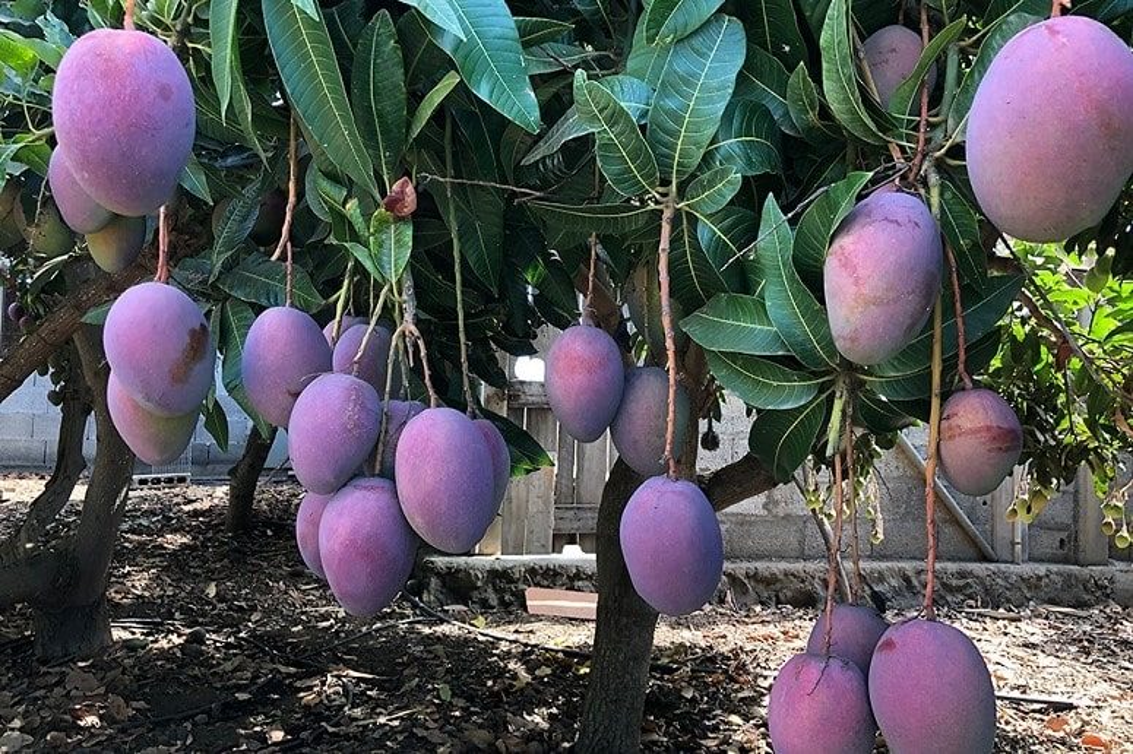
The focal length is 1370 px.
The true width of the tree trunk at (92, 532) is 14 cm.
